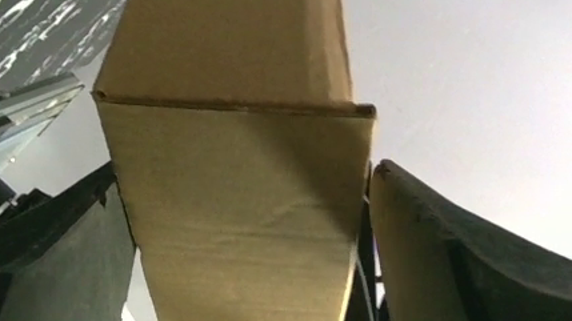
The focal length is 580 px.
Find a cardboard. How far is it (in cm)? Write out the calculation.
Location: (236, 124)
Edges: (99, 75), (350, 75)
Apparent size = 350 − 99 = 251 px
True size ≈ 4.7 cm
Depth = focal length × true size ÷ apparent size = 580 × 4.7 ÷ 251 = 10.9 cm
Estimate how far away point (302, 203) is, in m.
0.119
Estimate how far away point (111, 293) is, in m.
0.119
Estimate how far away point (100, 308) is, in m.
0.112
